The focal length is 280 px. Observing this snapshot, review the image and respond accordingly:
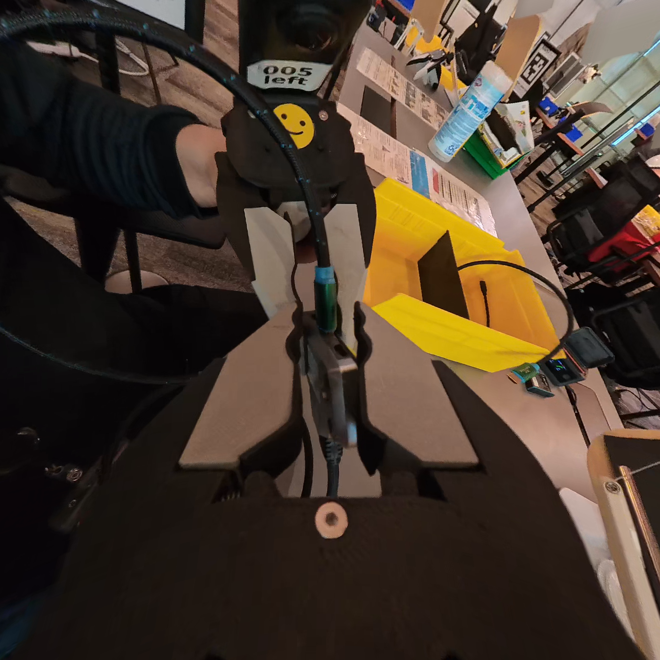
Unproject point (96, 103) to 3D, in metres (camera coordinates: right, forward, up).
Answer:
(-0.208, 0.247, 0.202)

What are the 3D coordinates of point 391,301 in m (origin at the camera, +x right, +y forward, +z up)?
(0.064, 0.292, 0.030)

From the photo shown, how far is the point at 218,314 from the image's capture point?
0.450m

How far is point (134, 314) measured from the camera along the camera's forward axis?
0.379 m

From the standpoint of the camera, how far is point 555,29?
4.991 meters

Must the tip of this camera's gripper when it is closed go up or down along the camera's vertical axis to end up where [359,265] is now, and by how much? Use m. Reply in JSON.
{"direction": "up", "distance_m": 0.025}

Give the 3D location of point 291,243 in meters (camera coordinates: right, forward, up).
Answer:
(-0.022, 0.160, 0.050)

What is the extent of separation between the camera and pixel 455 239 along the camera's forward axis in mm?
464

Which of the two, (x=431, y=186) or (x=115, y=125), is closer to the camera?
(x=115, y=125)

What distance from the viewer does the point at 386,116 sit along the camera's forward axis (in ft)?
2.579

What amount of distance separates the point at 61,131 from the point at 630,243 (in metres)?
2.900

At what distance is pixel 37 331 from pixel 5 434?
76mm

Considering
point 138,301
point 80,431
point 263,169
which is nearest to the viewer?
point 263,169

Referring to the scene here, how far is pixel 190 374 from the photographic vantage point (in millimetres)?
386

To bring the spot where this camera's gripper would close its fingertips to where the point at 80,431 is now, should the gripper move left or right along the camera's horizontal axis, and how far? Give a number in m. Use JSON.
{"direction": "left", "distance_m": 0.207}

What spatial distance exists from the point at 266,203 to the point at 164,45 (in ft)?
0.265

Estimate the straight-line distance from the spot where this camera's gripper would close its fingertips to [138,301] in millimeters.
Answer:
379

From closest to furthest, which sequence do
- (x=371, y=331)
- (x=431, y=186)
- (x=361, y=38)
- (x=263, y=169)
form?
(x=371, y=331) → (x=263, y=169) → (x=431, y=186) → (x=361, y=38)

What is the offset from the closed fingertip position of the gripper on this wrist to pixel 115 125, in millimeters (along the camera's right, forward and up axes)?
(-192, 96, 169)

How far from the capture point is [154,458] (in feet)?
0.209

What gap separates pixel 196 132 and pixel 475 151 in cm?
105.7

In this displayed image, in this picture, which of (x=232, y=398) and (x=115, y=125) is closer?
(x=232, y=398)

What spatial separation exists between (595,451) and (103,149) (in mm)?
631

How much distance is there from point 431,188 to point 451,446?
0.762 meters

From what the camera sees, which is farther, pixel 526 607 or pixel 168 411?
pixel 168 411

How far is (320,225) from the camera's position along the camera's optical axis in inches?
5.08

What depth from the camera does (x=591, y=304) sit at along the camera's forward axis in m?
2.350
